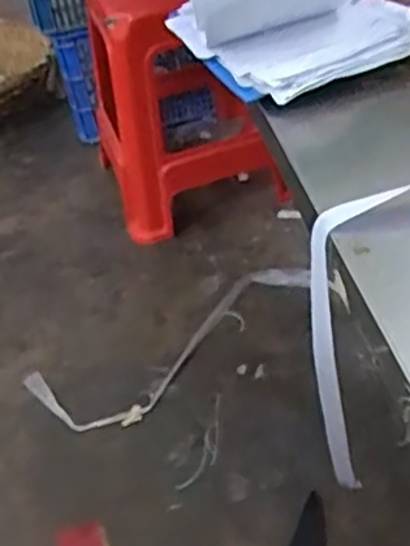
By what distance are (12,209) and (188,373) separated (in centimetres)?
69.1

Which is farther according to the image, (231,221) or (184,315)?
(231,221)

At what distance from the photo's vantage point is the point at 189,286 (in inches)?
58.60

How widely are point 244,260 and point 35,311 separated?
422 mm

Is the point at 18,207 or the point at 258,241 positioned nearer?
the point at 258,241

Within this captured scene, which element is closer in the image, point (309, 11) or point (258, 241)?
point (309, 11)

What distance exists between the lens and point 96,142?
192.3 centimetres

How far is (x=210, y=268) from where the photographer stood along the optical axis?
4.992ft

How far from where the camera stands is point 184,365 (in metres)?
1.347

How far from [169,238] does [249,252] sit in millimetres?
188

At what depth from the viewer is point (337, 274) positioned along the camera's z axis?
49.3 centimetres

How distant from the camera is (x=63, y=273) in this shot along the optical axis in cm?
159.1

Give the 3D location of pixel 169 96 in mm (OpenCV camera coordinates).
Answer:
(-88, -442, 1853)

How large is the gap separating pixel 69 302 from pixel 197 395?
378 mm

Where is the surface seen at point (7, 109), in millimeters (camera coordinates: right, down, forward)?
(-542, -450, 2063)

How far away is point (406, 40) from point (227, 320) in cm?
84.1

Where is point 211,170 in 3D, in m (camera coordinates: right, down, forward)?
(0.014, -0.209, 1.517)

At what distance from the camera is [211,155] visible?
149.0cm

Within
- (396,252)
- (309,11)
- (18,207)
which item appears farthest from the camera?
(18,207)

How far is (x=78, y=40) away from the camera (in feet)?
5.610

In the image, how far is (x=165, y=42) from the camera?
4.522ft

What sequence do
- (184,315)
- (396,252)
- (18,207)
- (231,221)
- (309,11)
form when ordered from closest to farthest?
(396,252) → (309,11) → (184,315) → (231,221) → (18,207)

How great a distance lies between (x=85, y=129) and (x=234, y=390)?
87.9 cm
